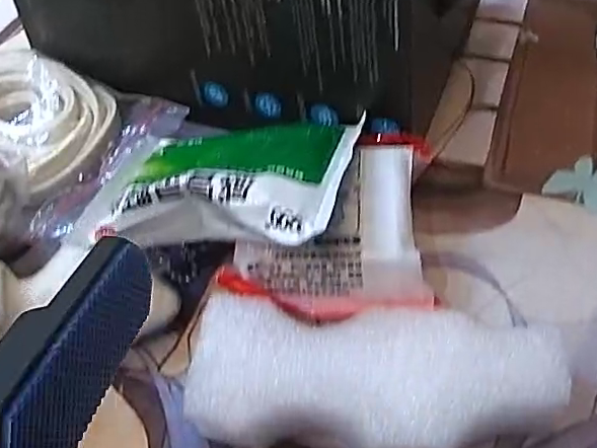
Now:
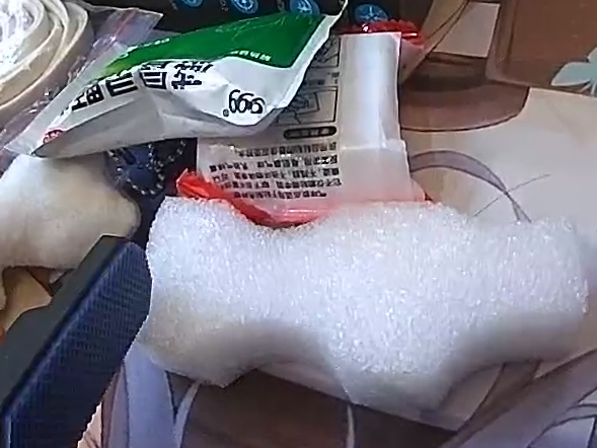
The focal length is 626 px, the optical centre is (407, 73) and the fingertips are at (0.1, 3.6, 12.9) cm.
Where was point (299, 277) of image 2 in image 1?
[332, 366]
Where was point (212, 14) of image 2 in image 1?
[238, 115]
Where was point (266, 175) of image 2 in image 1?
[297, 276]
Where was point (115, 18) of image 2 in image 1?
[142, 108]
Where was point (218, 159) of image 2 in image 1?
[255, 259]
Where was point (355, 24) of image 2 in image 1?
[370, 136]
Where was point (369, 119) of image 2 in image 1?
[388, 231]
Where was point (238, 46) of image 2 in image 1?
[272, 159]
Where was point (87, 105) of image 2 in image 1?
[136, 208]
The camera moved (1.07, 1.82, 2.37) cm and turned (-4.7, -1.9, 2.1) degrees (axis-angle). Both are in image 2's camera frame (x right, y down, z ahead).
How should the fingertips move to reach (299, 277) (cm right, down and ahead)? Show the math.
Same point in image 1: (332, 366)
Lens distortion: large, but it mostly cancels out here
Corrected for the turn = (332, 366) rotated by (4.7, 1.9, -2.1) degrees = (365, 307)
Disparity in x = 365 - 299 = 66 px
Pixels from centre = 365 - 407 = -42 px
Depth = (focal length * move right - pixels from centre * move ahead) / disparity = (626 * 1.07 - (-42) * 2.37) / 66 = (669.82 - (-99.54)) / 66 = 769.36 / 66 = 11.7 cm
Right of the camera ≈ -2.1 cm
Down from the camera ≈ 4.0 cm
Offset = (right, down, depth) - fingertips = (-2.1, 4.0, 11.7) - (0.1, 3.6, 12.9) = (-2.2, 0.4, -1.2) cm
Between the fingers? maybe
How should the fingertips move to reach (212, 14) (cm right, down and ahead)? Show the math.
Same point in image 1: (238, 115)
Lens distortion: small
Corrected for the turn = (238, 115) rotated by (4.7, 1.9, -2.1) degrees = (261, 69)
Disparity in y = 69 - 14 = 55 px
Pixels from centre = 69 - 73 = -4 px
Depth = (focal length * move down - pixels from centre * move ahead) / disparity = (626 * 1.82 - (-4) * 2.37) / 55 = (1139.32 - (-9.48)) / 55 = 1148.8 / 55 = 20.9 cm
Right of the camera ≈ -6.8 cm
Down from the camera ≈ -2.0 cm
Offset = (right, down, depth) - fingertips = (-6.8, -2.0, 20.9) - (0.1, 3.6, 12.9) = (-6.9, -5.6, 8.0) cm
Between the fingers? no
